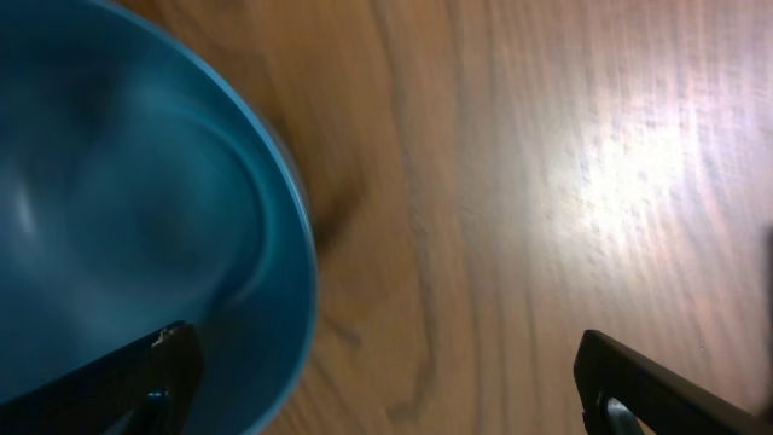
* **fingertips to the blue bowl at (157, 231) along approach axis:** 0.09m.
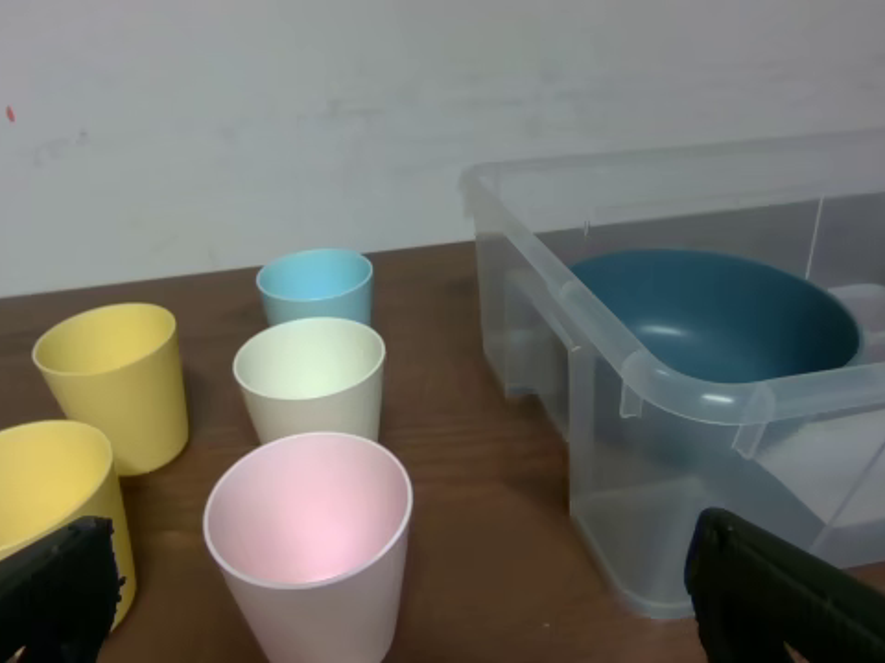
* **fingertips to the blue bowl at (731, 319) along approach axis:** 0.28m.
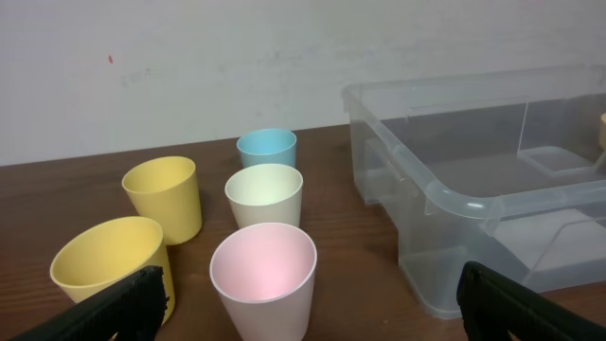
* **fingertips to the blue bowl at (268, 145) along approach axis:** 0.31m.
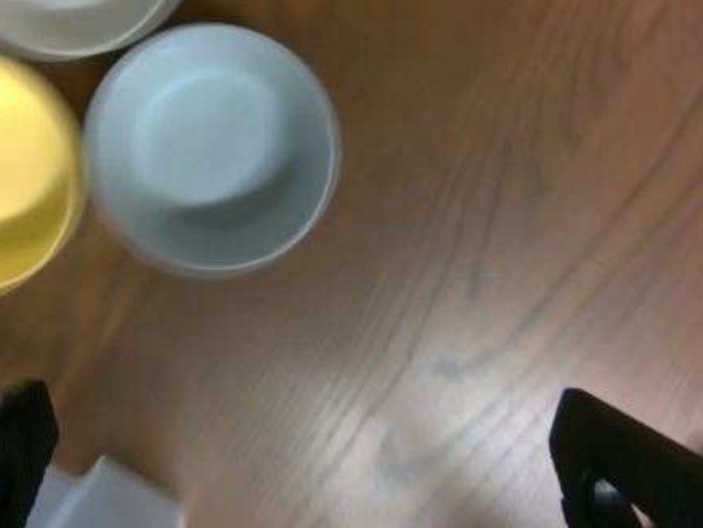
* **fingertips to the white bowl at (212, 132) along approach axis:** 0.22m.
